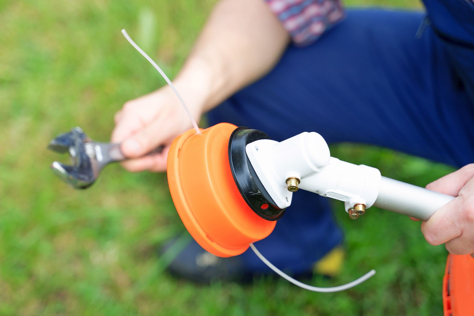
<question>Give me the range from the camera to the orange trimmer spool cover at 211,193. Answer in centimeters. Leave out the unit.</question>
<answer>40.3</answer>
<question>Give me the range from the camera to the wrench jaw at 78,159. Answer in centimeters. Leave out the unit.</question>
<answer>53.8</answer>
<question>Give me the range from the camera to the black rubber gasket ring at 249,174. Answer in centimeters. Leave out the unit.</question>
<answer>40.5</answer>
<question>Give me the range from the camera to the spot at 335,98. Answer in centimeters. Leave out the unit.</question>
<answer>63.1</answer>
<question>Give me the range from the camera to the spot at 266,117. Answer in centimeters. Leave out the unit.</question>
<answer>64.5</answer>
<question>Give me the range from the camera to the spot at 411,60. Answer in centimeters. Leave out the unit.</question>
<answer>62.2</answer>
